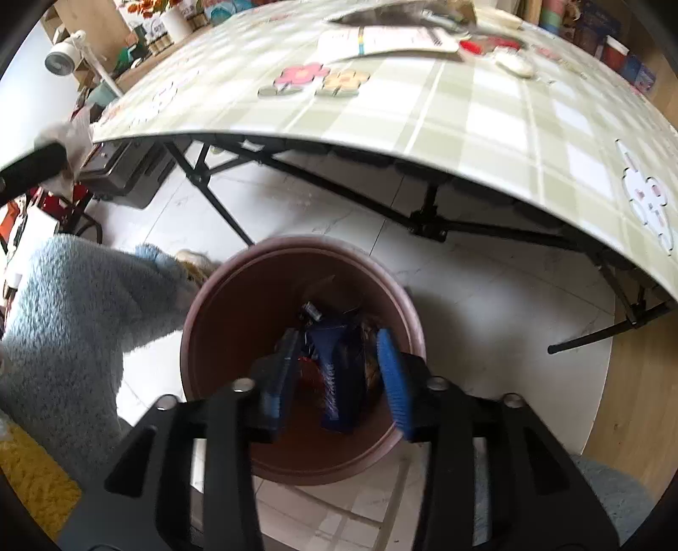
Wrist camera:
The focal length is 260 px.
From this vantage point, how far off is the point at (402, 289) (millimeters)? 242
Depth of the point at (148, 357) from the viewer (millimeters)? 638
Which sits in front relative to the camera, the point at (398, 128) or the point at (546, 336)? point at (398, 128)
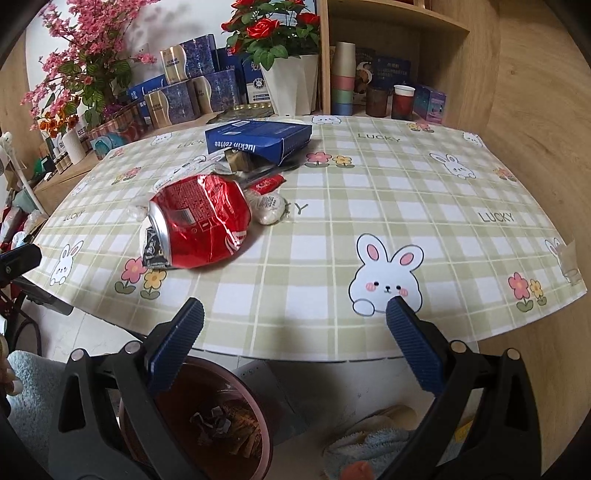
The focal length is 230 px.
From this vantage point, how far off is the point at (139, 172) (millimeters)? 398
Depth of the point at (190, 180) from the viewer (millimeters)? 220
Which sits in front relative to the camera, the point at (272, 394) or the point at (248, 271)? point at (248, 271)
